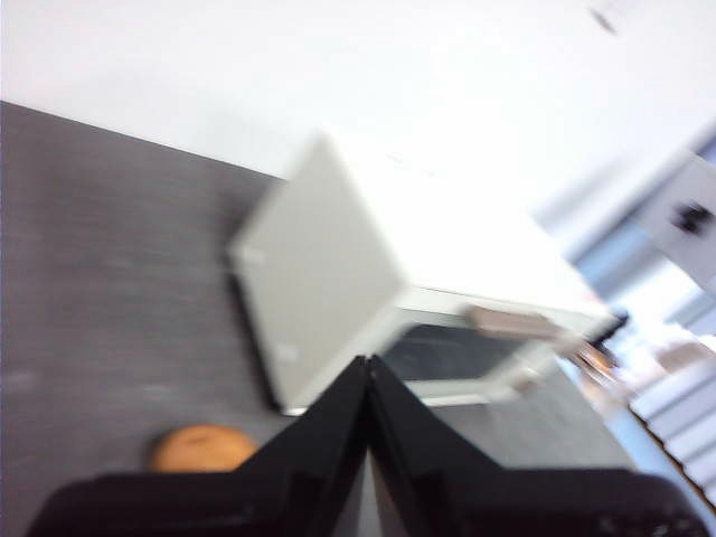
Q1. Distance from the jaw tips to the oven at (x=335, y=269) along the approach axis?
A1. 27 cm.

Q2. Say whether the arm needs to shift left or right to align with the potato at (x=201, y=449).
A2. Left.

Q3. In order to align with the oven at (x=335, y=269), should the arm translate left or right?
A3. Left.

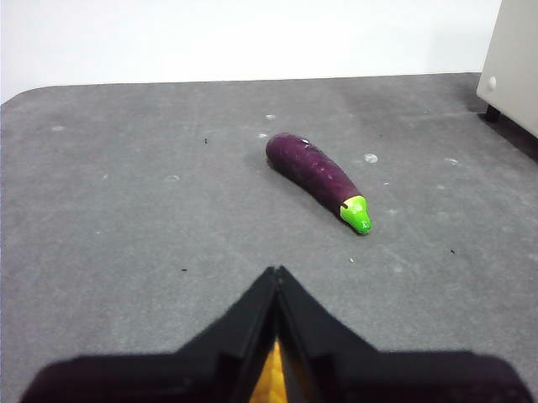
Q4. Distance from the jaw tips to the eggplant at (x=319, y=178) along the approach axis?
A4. 25 cm.

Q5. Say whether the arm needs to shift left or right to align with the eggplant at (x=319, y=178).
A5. Right.

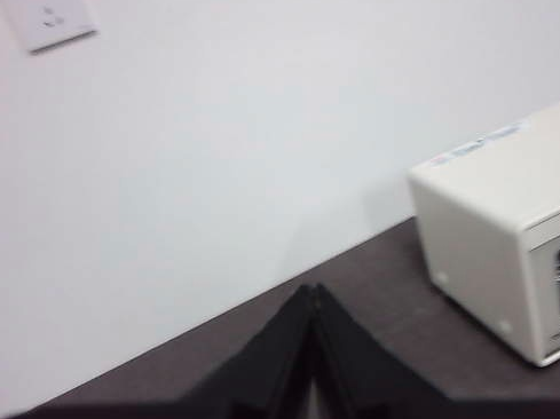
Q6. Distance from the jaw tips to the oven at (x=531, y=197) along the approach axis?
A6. 37 cm.

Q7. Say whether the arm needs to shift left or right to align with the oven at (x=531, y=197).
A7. Right.

